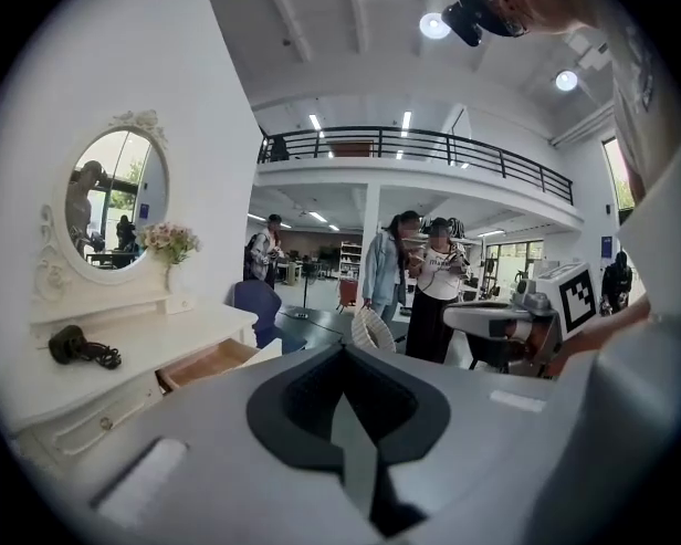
Range to the spot at pixel <307, 123>? Roughly is fine. Use a full sentence.
Measured from the camera, the spot at pixel <307, 123> is 3.7 m away.
Does the spot at pixel <264, 342> appear deeper in the image than the spot at pixel <287, 313>?
No.
Which has the larger distance to the camera, the spot at pixel <229, 213> or the spot at pixel <381, 233>? Use a full sentence.
For the spot at pixel <229, 213> versus the spot at pixel <381, 233>, the deeper object is the spot at pixel <381, 233>.
What is the depth value of the spot at pixel <231, 196>? Roughly is fine. Use a full sentence.
In camera coordinates, the spot at pixel <231, 196> has a depth of 0.9 m.
If I'm looking through this camera, how far away is the spot at pixel <414, 140>? Roughly is fine. Use a full sentence.
Seen from the camera, the spot at pixel <414, 140> lies at a depth of 2.5 m.
need distance the spot at pixel <264, 342> to the spot at pixel <307, 123>
Roughly is fine. Use a full sentence.
The distance from the spot at pixel <264, 342> to the spot at pixel <307, 123> is 5.5 m.
